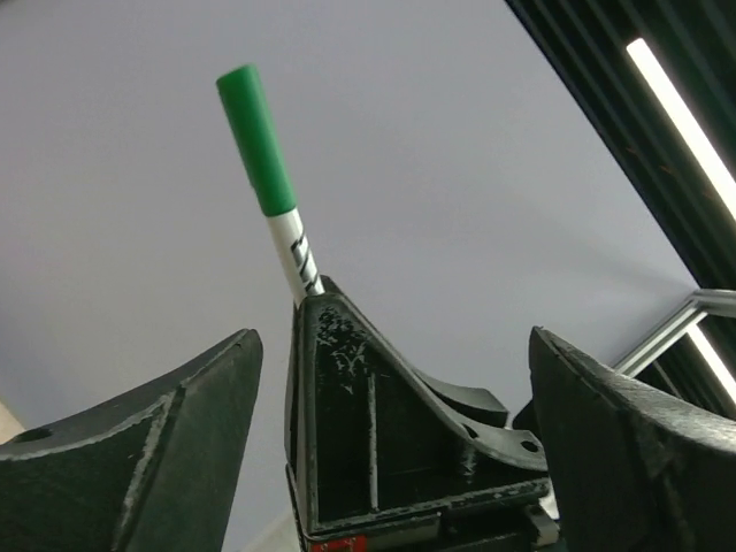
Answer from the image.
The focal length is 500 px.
The photo places the surface at [423, 284] at a depth of 31.2 inches.
The range from the camera to the surface at [129, 74] is 29.2 inches.
The estimated depth of the surface at [127, 169] from the camera is 29.4 inches.
From where the picture was taken, the surface at [413, 464] is about 7.5 inches away.
As for the surface at [375, 127] and the surface at [728, 277], the farther away is the surface at [728, 277].
